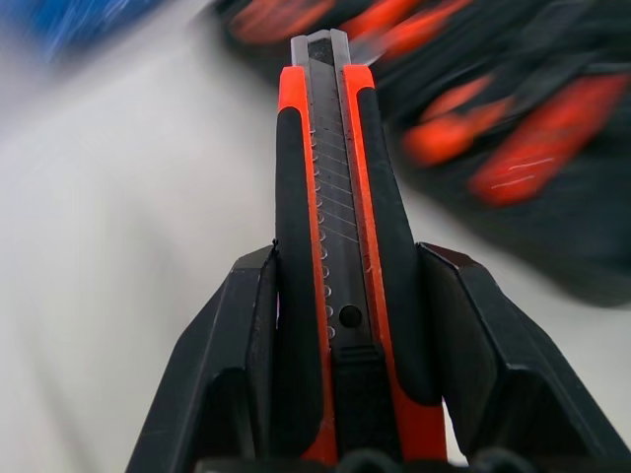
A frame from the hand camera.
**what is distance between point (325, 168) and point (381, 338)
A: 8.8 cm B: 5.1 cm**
B: 5.1 cm

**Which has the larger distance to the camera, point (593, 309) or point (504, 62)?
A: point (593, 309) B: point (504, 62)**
B: point (504, 62)

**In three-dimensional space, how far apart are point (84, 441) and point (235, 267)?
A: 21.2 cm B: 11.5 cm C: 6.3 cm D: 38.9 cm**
B: 11.5 cm

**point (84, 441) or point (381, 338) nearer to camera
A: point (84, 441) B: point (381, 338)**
B: point (381, 338)

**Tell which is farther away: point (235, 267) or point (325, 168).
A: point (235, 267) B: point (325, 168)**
B: point (325, 168)

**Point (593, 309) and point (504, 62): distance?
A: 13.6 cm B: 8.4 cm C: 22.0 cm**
A: 13.6 cm

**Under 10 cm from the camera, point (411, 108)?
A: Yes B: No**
B: No

